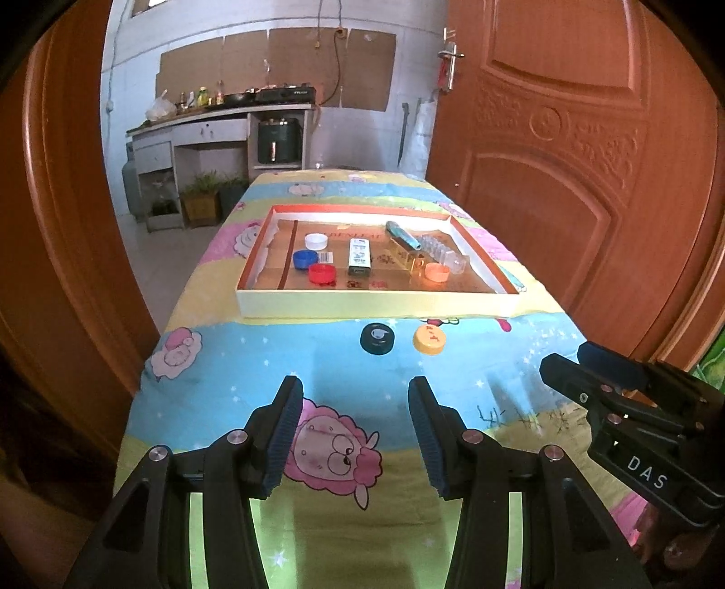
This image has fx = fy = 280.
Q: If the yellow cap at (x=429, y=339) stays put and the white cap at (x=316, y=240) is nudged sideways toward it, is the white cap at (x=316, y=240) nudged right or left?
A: right
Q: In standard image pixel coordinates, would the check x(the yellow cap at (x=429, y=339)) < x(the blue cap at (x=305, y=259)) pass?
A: no
